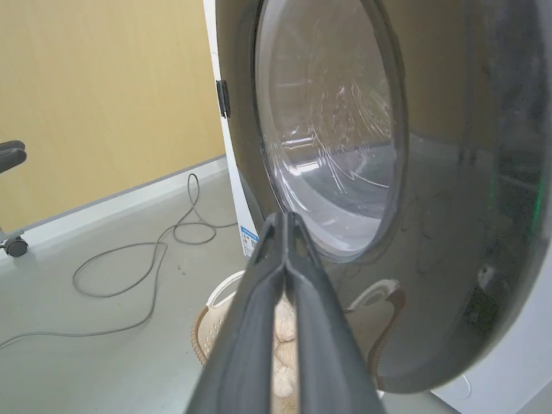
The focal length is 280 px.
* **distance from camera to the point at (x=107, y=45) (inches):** 33.4
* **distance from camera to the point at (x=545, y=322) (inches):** 11.7
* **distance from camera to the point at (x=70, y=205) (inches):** 37.0
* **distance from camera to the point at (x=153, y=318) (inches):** 26.2
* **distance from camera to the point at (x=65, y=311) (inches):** 27.1
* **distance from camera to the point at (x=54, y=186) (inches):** 34.9
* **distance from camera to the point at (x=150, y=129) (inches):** 40.4
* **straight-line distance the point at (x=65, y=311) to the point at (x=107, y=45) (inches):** 30.6
